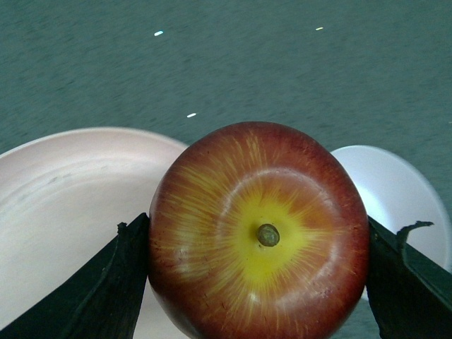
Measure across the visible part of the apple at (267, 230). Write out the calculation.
Real size ≈ 6.9 cm
Edges: (149, 230), (369, 230)
Size in pixels = 369 - 149 = 220 px
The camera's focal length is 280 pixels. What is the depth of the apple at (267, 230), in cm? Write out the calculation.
Distance from the camera = focal length × real size / size in pixels = 280 × 6.9 / 220 = 8.8 cm
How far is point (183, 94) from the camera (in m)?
0.267
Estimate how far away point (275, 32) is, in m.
0.332
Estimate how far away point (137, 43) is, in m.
0.282
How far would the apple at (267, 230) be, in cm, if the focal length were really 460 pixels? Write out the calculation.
Distance from the camera = focal length × real size / size in pixels = 460 × 6.9 / 220 = 14.4 cm
